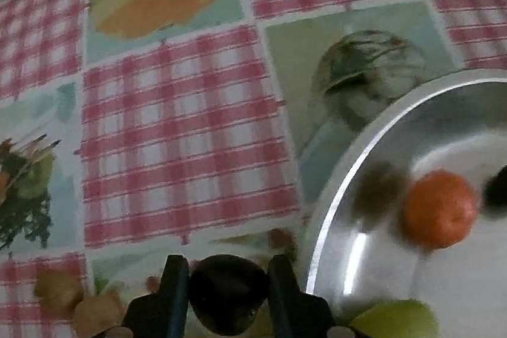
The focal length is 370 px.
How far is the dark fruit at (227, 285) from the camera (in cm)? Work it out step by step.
Physical span ≈ 2.6 cm
Opposite edges: (203, 325), (245, 258)
Span in the image = sqrt((245 - 203)^2 + (325 - 258)^2) = 79 px
Depth = focal length * physical span / span in the image = 370 * 2.6 / 79 = 12.2 cm
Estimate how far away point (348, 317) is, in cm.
15.8
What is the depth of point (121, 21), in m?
0.243
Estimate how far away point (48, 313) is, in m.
0.193
